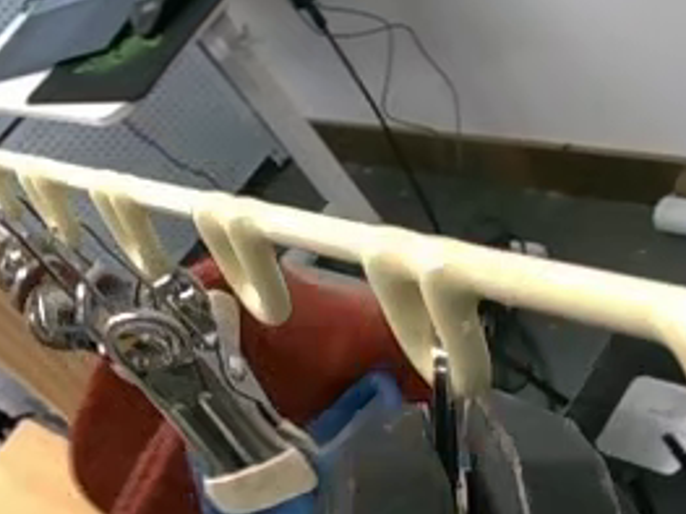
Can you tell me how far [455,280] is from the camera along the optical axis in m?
0.095

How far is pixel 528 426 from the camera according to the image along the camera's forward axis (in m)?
0.085

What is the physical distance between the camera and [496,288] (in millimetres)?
93

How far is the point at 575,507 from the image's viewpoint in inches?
2.89

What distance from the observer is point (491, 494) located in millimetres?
79

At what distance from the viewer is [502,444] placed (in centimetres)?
8.2

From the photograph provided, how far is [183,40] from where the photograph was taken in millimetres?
1059

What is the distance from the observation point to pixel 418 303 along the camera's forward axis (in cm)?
9.9

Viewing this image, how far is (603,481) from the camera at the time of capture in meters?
0.076
